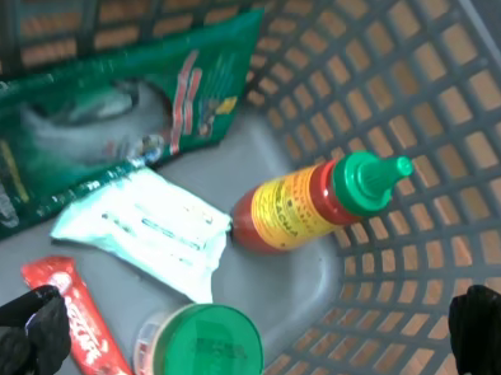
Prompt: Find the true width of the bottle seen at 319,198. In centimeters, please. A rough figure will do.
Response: 5 centimeters.

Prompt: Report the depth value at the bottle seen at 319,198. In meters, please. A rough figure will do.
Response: 0.27 meters.

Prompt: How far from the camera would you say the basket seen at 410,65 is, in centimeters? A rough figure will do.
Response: 29 centimeters.

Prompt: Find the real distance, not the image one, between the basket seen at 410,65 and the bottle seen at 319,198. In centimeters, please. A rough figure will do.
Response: 12 centimeters.

